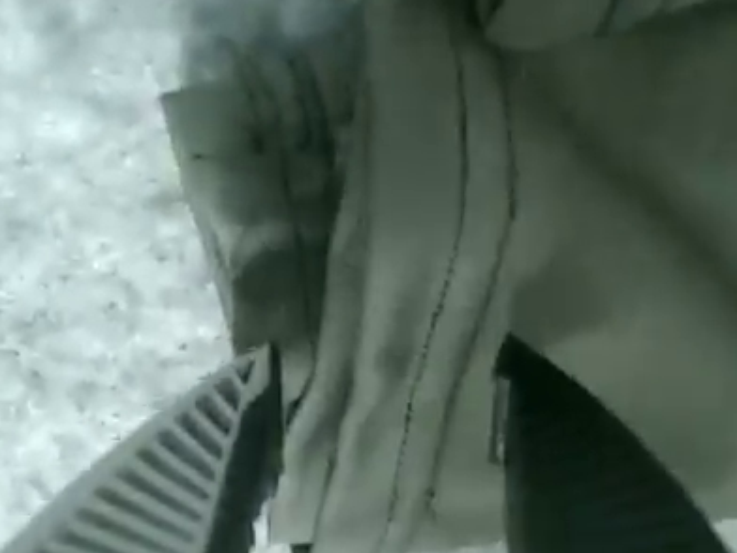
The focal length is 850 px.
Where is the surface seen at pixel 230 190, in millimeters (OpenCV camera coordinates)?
(-21, -13, 126)

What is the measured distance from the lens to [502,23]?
0.376ft

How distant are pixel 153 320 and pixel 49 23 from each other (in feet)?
0.182

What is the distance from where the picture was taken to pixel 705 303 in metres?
0.147

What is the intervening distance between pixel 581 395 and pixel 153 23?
7.9 cm

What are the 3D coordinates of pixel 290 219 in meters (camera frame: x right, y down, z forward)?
(-0.012, -0.009, 0.130)

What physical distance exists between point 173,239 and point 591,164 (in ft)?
0.225

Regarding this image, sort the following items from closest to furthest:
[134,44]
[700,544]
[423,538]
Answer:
[700,544], [134,44], [423,538]

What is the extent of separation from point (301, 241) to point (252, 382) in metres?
0.024

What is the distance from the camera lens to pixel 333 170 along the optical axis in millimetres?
128

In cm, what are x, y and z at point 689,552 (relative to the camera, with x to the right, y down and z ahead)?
(3.2, 2.8, 8.8)

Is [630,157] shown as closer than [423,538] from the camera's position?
Yes

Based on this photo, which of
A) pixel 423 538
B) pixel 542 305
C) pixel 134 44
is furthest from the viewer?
pixel 423 538

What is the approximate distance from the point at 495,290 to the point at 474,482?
0.044m

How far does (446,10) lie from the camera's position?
114 millimetres

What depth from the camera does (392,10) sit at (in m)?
0.112

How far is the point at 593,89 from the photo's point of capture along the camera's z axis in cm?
12.6

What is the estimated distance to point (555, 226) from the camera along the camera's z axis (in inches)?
5.40

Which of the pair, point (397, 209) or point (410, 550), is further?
point (410, 550)

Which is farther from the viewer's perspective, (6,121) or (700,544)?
(6,121)

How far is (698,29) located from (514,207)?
0.037 meters

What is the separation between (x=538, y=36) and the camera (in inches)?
4.61

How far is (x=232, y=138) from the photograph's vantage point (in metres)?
0.124
